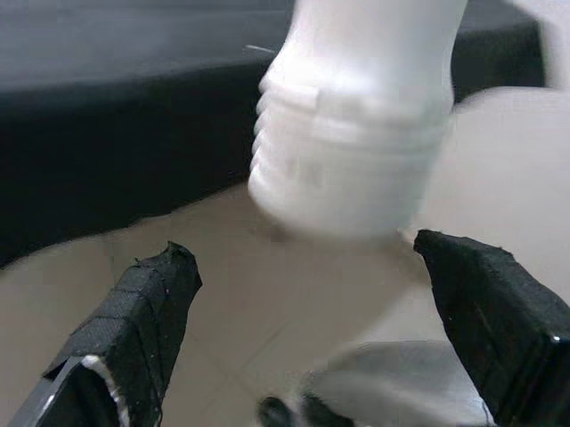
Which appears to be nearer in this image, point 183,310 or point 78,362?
point 78,362

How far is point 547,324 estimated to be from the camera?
0.062 meters

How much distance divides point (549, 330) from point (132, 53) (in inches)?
9.48

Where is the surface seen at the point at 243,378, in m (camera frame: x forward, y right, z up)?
(0.809, -0.099, -0.369)

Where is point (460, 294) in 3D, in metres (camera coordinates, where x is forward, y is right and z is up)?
(0.084, 0.040, -0.019)

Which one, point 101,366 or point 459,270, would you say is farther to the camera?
point 459,270

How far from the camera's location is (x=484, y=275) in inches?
3.03

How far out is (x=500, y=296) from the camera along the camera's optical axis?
71 millimetres

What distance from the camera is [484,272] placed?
77 mm

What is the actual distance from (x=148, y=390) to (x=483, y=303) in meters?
0.071

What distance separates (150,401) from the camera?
0.240 feet

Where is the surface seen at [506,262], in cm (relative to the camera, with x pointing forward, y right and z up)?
(7.8, 4.8, -1.1)

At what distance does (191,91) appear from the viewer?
0.214 m

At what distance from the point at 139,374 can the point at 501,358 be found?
7.0 cm

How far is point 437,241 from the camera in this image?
97mm

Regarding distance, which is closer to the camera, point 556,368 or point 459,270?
point 556,368

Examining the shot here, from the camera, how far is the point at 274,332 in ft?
2.879

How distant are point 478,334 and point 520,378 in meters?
0.012

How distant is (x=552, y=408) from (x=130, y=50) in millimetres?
252

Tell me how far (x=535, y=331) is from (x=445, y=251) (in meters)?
0.032

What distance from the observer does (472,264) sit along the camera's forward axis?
8.2cm
